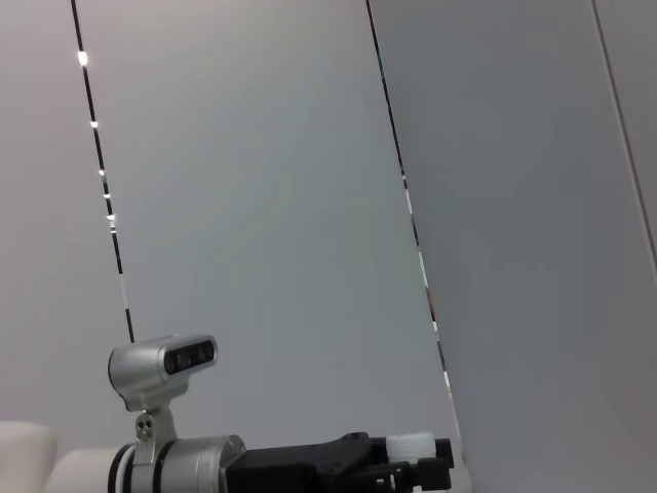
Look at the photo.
The spot at pixel 415,136 sits 0.845 m from the camera.
In the comparison between the spot at pixel 41,401 and the spot at pixel 283,176, the closer to the camera is the spot at pixel 41,401.
Seen from the camera, the spot at pixel 470,38 lies at a depth of 0.697 m.
